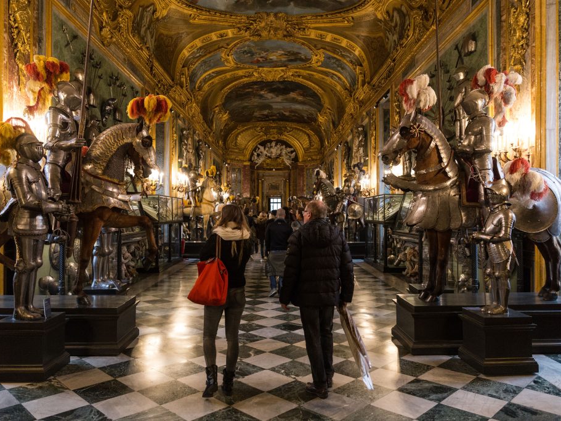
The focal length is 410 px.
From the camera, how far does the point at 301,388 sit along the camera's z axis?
3.67 metres

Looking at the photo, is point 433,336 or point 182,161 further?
point 182,161

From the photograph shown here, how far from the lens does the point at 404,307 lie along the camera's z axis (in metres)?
4.86

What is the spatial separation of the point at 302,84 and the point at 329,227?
72.5ft

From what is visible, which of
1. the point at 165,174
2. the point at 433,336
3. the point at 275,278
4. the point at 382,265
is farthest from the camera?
the point at 165,174

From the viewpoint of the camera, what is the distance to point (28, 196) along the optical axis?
3775mm

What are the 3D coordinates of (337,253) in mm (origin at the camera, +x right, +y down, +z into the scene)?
(481, 362, 3482)

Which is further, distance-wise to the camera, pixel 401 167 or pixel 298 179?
pixel 298 179

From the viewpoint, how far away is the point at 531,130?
642 cm

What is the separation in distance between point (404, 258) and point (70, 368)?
8163mm

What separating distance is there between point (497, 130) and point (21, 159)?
5349 millimetres

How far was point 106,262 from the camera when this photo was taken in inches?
274

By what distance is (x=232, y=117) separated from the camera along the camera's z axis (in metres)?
31.3

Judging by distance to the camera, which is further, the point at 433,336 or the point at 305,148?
the point at 305,148

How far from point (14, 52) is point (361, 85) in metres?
14.3

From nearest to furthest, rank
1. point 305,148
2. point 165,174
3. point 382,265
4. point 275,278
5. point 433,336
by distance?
point 433,336 < point 275,278 < point 382,265 < point 165,174 < point 305,148

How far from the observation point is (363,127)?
17.9 metres

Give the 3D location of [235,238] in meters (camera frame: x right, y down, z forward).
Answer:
(-0.38, 0.24, 3.44)

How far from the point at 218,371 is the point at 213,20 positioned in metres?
14.1

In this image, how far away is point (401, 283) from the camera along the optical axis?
9.15 meters

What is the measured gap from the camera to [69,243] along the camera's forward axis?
4.67 meters

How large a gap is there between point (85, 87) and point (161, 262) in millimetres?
8141

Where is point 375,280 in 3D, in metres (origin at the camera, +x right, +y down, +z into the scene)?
(2.25, 1.66, 9.74)
